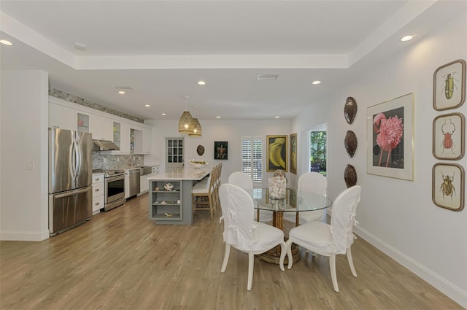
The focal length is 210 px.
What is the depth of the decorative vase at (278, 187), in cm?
265.0
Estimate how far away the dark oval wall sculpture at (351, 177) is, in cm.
340.8
